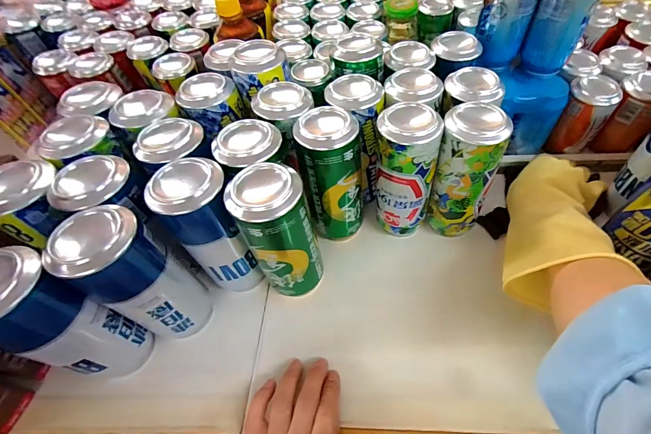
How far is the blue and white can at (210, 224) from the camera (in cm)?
32.4
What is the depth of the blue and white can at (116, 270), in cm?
31.0
